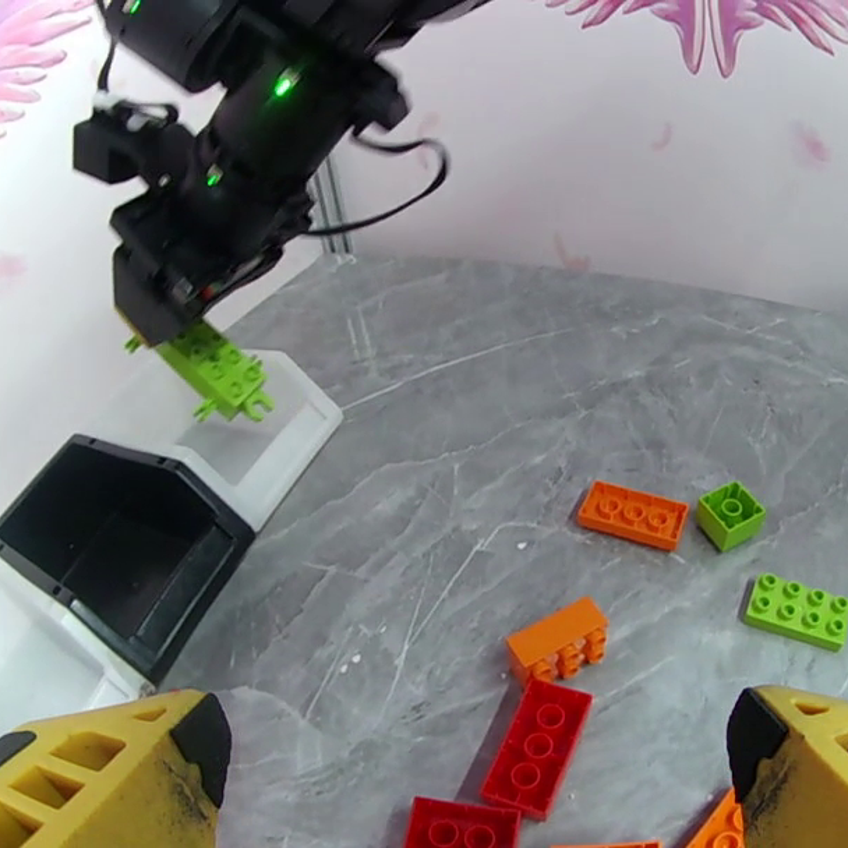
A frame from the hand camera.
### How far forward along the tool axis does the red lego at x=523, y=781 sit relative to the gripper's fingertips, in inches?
Roughly 2.9 inches.

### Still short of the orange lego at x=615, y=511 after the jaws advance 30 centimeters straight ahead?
No.

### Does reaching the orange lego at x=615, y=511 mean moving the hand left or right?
Right.

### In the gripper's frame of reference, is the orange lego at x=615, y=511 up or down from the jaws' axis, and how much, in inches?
4.6 inches down.

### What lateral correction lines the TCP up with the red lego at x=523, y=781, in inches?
0.7 inches to the right.

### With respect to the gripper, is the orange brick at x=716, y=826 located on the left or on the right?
Right.

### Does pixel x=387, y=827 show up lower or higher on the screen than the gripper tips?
Lower.

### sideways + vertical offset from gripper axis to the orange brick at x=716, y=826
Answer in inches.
4.1 inches to the right and 6.4 inches down.

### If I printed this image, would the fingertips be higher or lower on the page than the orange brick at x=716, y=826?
Higher.

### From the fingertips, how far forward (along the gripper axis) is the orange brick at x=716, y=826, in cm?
Roughly 4.1 centimeters.

